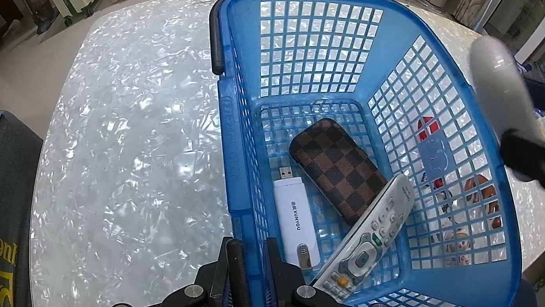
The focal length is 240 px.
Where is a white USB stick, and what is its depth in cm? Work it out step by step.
Position in the image: (293, 221)
Opposite edges: (289, 178), (304, 269)
Size in the image = √((304 − 289)² + (269 − 178)²) = 92 px
Real size ≈ 8.1 cm
Distance = focal length × real size ÷ size in the image = 240 × 8.1 ÷ 92 = 21.1 cm
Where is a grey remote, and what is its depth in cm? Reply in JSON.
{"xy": [372, 233], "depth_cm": 17.8}
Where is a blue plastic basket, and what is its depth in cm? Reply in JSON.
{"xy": [454, 110], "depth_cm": 13.2}
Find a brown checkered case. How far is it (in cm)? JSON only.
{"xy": [340, 167], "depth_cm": 21.0}
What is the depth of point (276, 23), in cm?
17.1
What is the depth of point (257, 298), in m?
0.09
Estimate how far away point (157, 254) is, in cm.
21.0
